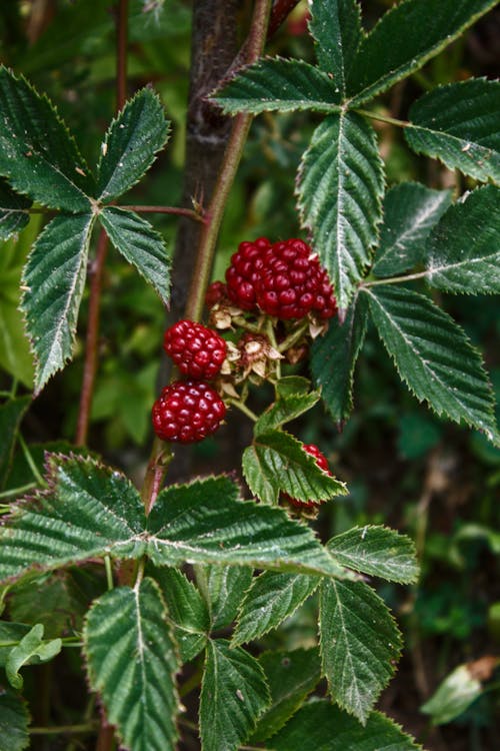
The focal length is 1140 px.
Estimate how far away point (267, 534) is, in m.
0.250
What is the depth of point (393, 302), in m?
0.302
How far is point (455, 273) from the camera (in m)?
0.300
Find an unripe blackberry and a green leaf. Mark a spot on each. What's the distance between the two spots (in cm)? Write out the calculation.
Unripe blackberry: at (294, 282), depth ~ 28.0 cm
Green leaf: at (230, 531), depth ~ 25.3 cm
Difference in the image plane ~ 5.9 cm
Depth difference = 28.0 - 25.3 = 2.7 cm
Distance = sqrt(difference in the image plane**2 + depth difference**2) = sqrt(5.9**2 + 2.7**2) = 6.5 cm
